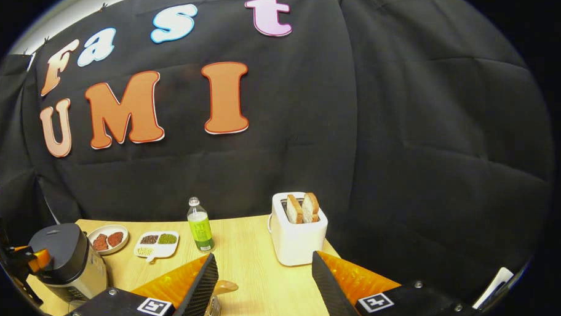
**Tell me the distance from the camera to the spot at (121, 276). Use mm. A rough figure will do.**
Its depth is about 327 mm.

**Estimate depth: the green bottle at pixel (200, 228). Use mm. A rough figure will do.**
500 mm from the camera.

**Depth reading at the spoon at pixel (223, 287) (mm)? A rough figure will do.**
Estimated at 229 mm.

**What is the Euclidean distance between the chopstick holder at pixel (213, 313) and the spot at (265, 77) (mm)? A rough figure will do.**
~830 mm

**Which is at a greater distance from the camera, the chopstick holder at pixel (213, 313) or the white toaster at pixel (298, 233)?**
The white toaster is further away.

**Report the depth value at the spot at (192, 110). Use mm. A rough figure will do.**
Looks like 649 mm.

